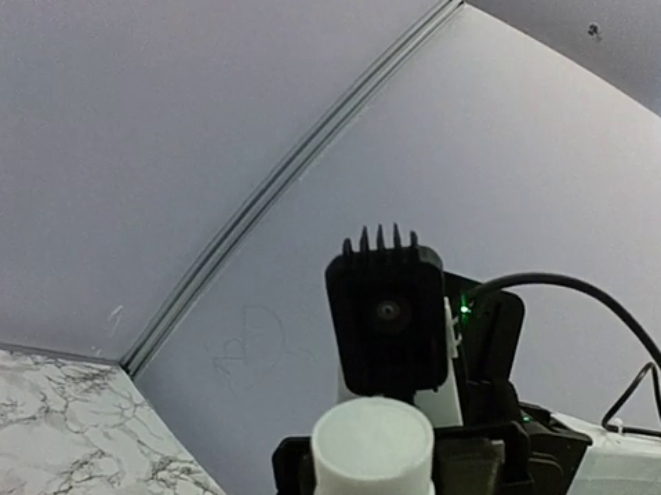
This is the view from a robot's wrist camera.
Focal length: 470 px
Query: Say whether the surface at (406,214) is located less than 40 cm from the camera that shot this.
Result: No.
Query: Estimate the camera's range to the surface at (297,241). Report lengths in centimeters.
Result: Approximately 77.7 cm.
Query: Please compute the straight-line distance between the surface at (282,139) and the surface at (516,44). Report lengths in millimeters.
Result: Around 472 mm.
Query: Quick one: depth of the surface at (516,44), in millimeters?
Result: Somewhere near 777 mm.
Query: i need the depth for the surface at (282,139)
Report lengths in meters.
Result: The camera is 0.779 m from the surface at (282,139).
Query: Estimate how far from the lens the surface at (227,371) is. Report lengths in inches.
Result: That's 29.3 in.
